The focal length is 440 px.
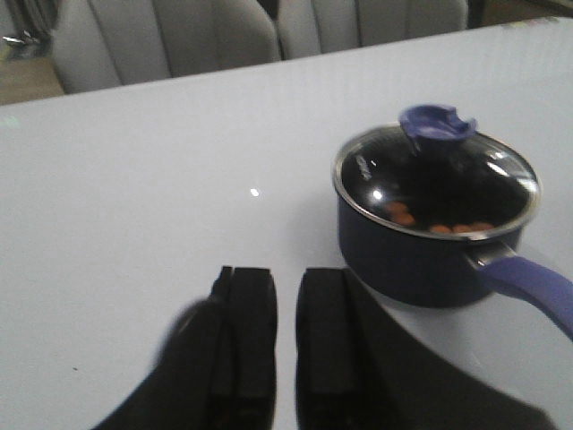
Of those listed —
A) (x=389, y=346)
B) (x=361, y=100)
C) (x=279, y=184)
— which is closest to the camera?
(x=389, y=346)

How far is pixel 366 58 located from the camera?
0.86m

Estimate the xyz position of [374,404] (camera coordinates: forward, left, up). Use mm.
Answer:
(70, -14, -33)

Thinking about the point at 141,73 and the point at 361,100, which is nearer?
the point at 361,100

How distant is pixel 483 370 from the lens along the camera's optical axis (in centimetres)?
33.6

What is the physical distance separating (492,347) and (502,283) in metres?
0.09

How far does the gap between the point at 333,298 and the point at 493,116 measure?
2.100 ft

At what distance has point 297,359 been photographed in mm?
88

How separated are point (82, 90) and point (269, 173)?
58.6cm

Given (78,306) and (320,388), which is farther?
(78,306)

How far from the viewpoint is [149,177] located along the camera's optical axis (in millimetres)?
574

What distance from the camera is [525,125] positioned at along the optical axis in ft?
2.05

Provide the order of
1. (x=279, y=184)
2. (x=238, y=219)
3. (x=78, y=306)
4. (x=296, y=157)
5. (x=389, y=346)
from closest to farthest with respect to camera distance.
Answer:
(x=389, y=346) → (x=78, y=306) → (x=238, y=219) → (x=279, y=184) → (x=296, y=157)

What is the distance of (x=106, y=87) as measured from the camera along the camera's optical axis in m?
0.99

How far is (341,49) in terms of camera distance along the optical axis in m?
1.16

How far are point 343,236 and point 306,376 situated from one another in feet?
1.06

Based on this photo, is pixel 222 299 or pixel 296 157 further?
pixel 296 157

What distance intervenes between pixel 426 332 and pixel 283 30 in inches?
32.55

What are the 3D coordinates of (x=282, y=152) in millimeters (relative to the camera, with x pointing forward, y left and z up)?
(603, 7, 58)

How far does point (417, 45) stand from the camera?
0.90m

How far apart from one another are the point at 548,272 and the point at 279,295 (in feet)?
0.70

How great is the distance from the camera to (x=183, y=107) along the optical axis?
735 mm

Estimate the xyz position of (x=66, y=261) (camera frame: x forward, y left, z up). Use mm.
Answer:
(457, 228, -68)
